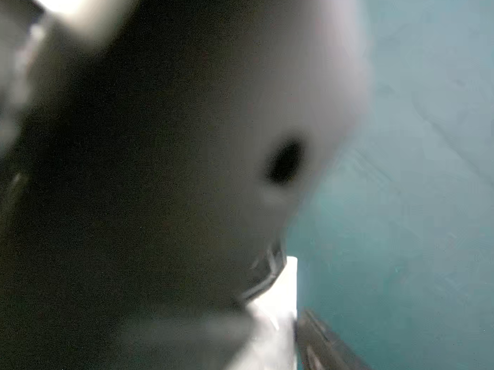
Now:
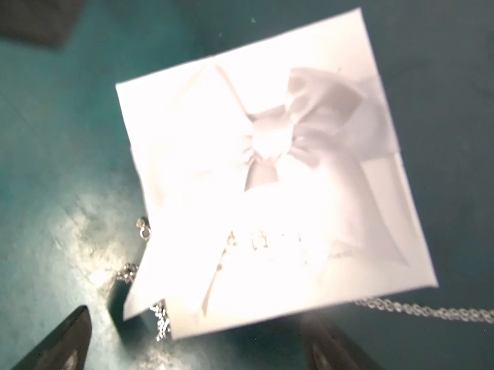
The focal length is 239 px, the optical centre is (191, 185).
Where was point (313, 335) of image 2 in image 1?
on the gripper
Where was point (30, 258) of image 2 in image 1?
out of view
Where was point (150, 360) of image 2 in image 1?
out of view
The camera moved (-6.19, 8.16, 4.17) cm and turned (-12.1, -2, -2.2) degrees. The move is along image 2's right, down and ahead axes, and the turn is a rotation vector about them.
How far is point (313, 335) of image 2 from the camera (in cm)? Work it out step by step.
Same point in image 1: it moves with the camera, so can't triangulate
Depth by eye ≈ 8.9 cm
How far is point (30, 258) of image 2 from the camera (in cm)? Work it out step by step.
Same point in image 1: out of view, so can't triangulate
Depth by eye ≈ 11.3 cm
